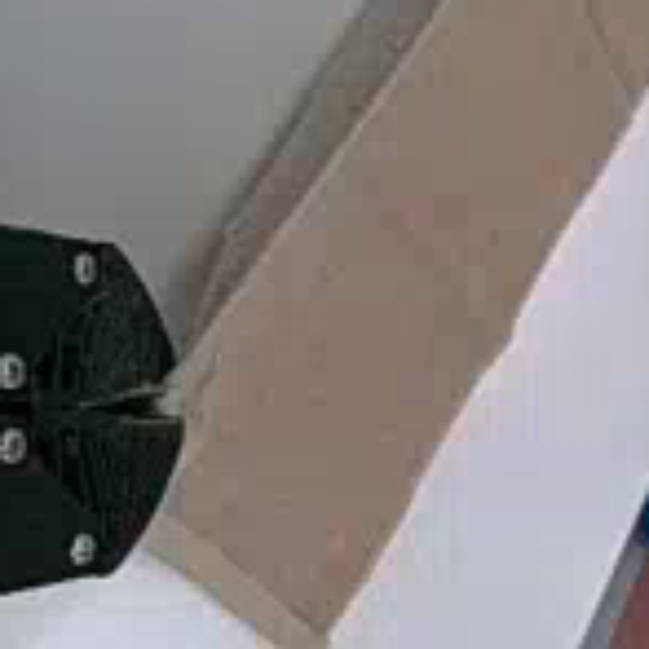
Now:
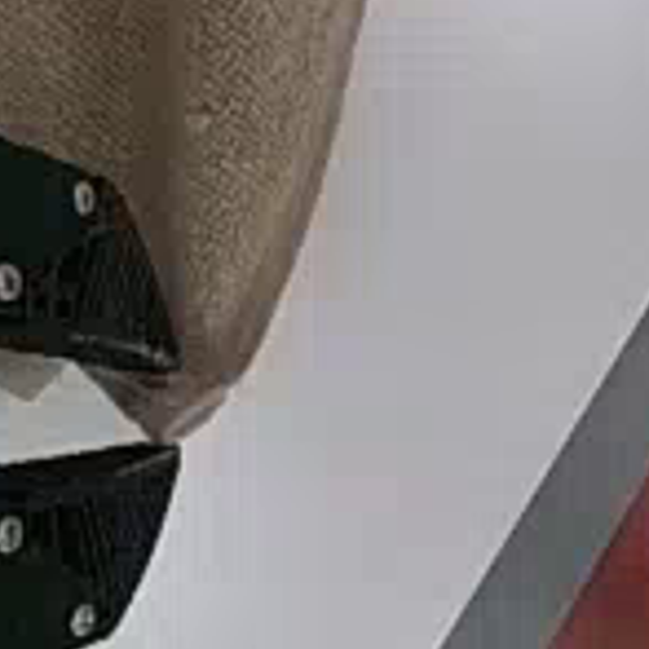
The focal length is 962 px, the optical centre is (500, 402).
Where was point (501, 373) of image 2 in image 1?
out of view
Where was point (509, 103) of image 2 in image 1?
[523, 511]
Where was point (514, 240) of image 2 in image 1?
[529, 577]
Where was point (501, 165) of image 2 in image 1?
[521, 541]
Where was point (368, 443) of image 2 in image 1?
out of view
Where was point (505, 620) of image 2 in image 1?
out of view
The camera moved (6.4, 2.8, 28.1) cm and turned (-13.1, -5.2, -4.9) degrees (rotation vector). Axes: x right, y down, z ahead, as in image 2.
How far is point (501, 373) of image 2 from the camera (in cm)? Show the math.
Match in image 1: out of view, so can't triangulate
Depth by eye ≈ 33.7 cm
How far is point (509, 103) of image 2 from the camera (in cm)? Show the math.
Match in image 1: (523, 511)
Lens distortion: small
With the camera's turn undone = (523, 511) rotated by (13.1, 5.2, 4.9) degrees = (611, 296)
Disparity in y = 296 - 103 = 193 px
Pixels from centre = 296 - 402 = -106 px
Depth = (focal length * move down - pixels from centre * move ahead) / disparity = (962 * 2.8 - (-106) * 28.1) / 193 = (2693.6 - (-2978.6)) / 193 = 5672.2 / 193 = 29.4 cm
